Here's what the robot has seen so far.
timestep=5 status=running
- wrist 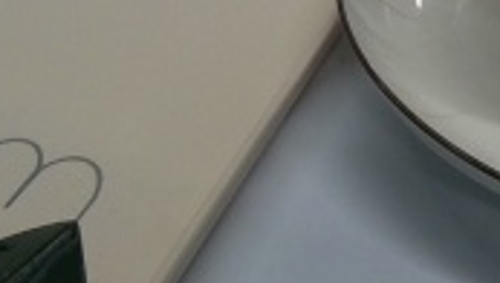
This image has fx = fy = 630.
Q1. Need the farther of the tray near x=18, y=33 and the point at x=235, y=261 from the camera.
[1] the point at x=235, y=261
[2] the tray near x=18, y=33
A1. 2

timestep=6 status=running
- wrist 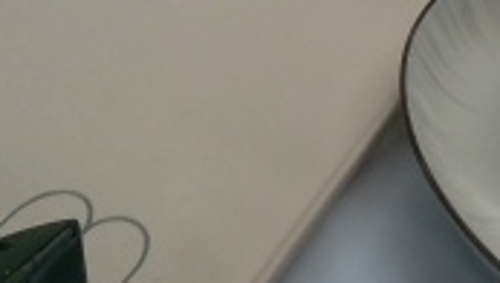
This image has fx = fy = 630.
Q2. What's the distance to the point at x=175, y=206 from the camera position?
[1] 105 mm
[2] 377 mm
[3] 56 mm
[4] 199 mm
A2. 4

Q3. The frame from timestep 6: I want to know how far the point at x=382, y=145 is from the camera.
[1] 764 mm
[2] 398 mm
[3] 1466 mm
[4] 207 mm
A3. 4

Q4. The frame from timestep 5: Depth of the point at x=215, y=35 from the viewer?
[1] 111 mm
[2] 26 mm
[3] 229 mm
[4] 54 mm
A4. 3

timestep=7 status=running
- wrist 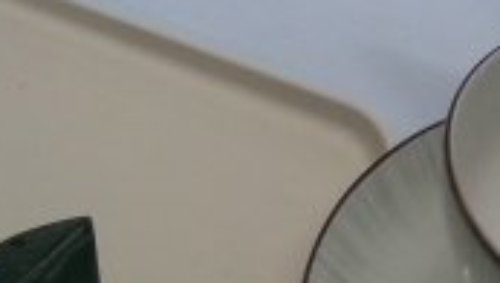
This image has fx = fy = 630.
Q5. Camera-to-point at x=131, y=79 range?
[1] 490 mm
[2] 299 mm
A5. 2

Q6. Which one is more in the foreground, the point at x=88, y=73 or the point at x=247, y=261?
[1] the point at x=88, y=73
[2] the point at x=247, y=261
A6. 2

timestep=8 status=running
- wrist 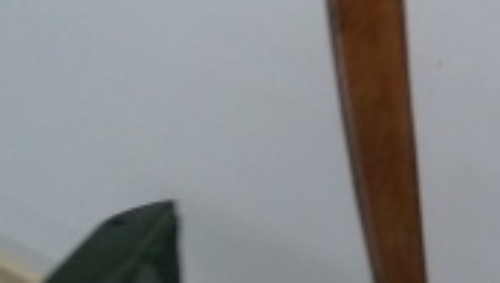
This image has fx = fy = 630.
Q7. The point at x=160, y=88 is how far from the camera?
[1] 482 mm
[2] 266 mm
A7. 2

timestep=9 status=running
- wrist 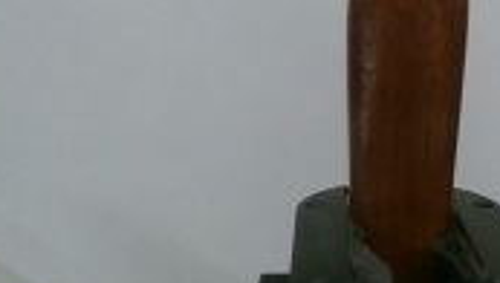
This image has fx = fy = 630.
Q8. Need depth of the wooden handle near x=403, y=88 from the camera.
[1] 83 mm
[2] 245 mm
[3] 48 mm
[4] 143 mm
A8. 1

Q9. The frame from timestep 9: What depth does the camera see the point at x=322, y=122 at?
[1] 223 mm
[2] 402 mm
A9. 1

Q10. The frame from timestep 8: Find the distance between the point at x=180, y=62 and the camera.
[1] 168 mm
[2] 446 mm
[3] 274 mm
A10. 3

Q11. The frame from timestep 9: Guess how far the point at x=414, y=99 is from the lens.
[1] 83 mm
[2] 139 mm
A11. 1

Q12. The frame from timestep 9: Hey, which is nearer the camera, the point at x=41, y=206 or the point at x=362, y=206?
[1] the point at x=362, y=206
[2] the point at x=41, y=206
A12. 1

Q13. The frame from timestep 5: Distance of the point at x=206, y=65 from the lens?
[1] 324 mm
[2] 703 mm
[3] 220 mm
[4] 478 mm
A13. 3

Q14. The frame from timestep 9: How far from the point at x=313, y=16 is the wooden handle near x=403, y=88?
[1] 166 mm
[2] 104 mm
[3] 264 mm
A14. 1

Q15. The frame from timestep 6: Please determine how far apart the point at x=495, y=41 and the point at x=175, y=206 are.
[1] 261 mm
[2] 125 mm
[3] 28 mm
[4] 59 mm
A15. 2

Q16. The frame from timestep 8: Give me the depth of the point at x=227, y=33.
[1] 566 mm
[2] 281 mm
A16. 2

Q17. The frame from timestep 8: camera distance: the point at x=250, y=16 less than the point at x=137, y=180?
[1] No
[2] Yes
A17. 1

